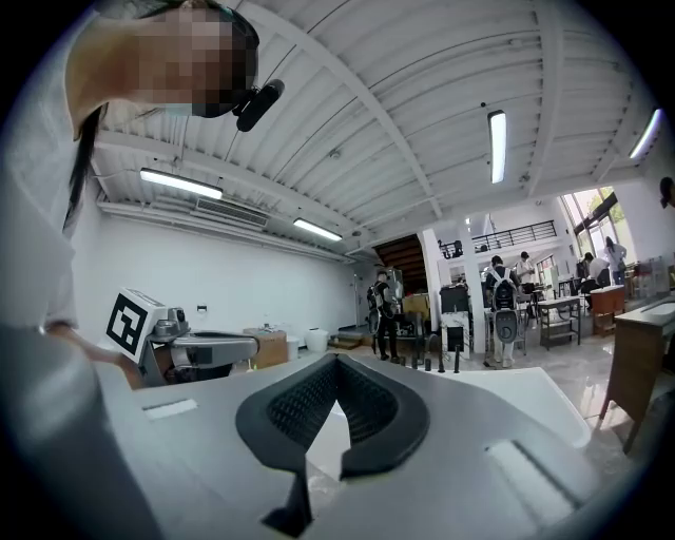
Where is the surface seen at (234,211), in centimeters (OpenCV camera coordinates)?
(-169.9, -101.2, 225.0)

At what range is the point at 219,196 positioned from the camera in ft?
5.602

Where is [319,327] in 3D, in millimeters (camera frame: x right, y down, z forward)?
(-510, 1409, 4014)

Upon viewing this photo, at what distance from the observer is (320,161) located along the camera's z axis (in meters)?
1.761

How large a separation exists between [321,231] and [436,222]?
90.92 inches

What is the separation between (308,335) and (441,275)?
3.789 meters

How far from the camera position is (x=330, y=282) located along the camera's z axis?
458.3 centimetres

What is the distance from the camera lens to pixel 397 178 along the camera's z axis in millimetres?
2078

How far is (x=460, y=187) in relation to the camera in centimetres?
201.1

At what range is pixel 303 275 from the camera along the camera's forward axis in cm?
396.9

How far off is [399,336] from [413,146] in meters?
3.214

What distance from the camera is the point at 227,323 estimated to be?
2526 millimetres

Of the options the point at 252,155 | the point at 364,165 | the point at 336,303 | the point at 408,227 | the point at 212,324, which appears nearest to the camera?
the point at 252,155

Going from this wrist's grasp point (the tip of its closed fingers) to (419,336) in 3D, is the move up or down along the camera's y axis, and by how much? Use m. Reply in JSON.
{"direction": "down", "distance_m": 1.129}

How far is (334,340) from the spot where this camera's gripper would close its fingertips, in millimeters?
4182

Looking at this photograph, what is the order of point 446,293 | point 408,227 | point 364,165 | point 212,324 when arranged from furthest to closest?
point 408,227 > point 446,293 > point 212,324 > point 364,165

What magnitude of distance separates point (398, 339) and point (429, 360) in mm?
2208

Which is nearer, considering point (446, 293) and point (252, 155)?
point (252, 155)

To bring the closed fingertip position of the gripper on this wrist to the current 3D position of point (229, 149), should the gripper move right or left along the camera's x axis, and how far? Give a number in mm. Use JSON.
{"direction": "left", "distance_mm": 1257}

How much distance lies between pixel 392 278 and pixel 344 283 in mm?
1703

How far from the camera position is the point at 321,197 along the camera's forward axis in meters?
2.484

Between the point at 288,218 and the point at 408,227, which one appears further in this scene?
the point at 408,227

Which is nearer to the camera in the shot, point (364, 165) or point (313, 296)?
point (364, 165)

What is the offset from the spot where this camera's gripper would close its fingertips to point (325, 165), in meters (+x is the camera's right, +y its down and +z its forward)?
(-0.164, -1.442, 1.711)

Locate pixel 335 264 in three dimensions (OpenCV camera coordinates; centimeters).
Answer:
(-8.5, -27.7, 486.6)

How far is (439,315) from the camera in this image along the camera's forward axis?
3096 millimetres

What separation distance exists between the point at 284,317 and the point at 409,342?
268.9 cm
